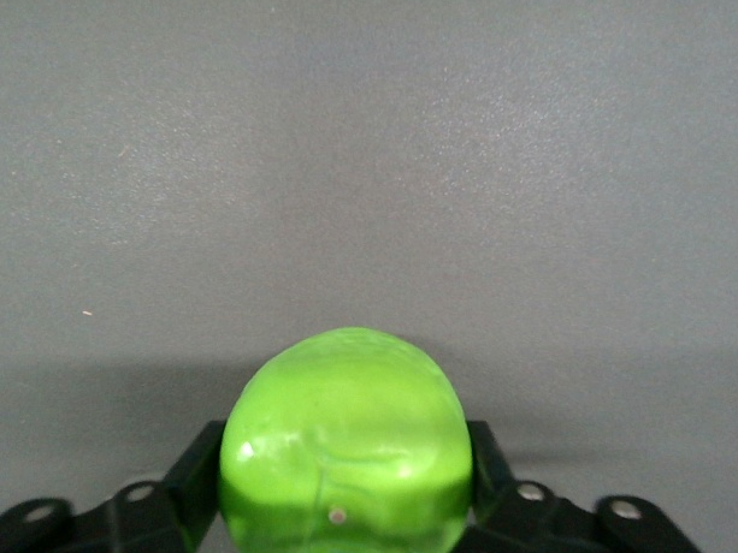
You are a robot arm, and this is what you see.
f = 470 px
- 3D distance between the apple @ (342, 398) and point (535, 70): 0.147 m
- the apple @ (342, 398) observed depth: 0.121 m
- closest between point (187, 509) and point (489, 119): point (187, 509)
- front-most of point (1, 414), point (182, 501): point (182, 501)
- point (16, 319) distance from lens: 0.185 m
